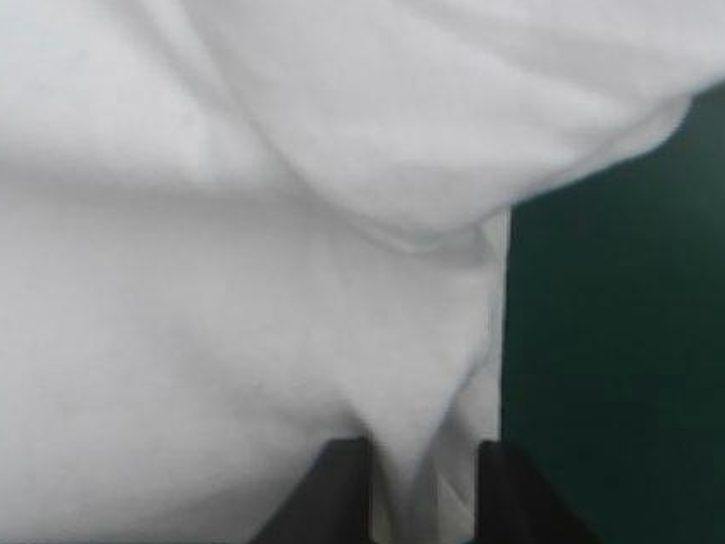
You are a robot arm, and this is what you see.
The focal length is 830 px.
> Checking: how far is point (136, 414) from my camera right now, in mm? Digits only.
137
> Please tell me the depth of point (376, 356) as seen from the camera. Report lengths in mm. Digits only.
125
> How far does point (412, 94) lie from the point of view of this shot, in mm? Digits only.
93
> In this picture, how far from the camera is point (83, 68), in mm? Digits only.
115
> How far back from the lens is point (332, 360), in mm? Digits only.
127
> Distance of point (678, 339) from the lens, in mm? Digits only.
125
